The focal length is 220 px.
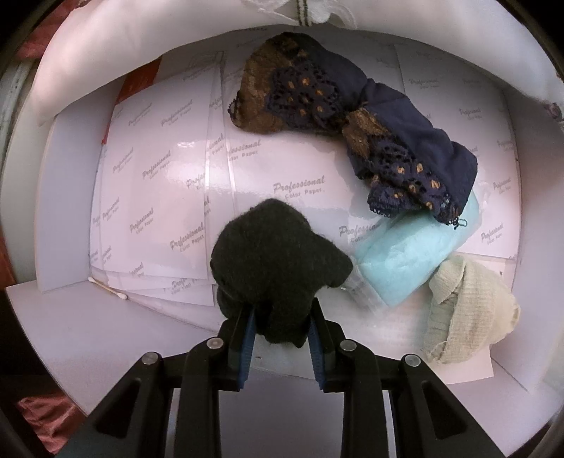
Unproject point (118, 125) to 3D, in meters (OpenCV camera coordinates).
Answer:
(-0.197, -0.145, 0.178)

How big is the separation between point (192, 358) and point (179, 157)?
0.571ft

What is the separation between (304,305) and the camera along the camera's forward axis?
0.099 m

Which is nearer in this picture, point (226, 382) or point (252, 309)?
point (226, 382)

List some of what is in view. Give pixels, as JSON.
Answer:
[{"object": "white drawer", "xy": [106, 338]}, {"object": "cotton swab", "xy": [108, 288]}, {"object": "pale blue soft pack", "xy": [405, 254]}]

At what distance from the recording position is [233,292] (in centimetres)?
10.1

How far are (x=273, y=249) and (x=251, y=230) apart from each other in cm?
1.3

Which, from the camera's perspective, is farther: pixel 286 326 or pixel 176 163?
pixel 176 163

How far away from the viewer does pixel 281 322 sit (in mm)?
101

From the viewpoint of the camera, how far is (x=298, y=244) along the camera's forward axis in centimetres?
10.0

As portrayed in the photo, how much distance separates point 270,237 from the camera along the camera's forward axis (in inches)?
3.95

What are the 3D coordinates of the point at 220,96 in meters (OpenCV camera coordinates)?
(-0.057, -0.140, 0.164)

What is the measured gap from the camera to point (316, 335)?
0.266ft

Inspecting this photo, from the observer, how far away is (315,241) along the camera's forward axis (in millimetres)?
103

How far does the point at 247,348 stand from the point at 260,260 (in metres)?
0.041

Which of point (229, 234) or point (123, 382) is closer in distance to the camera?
point (123, 382)

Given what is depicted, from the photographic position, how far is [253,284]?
0.100 metres

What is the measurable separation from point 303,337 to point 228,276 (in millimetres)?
51
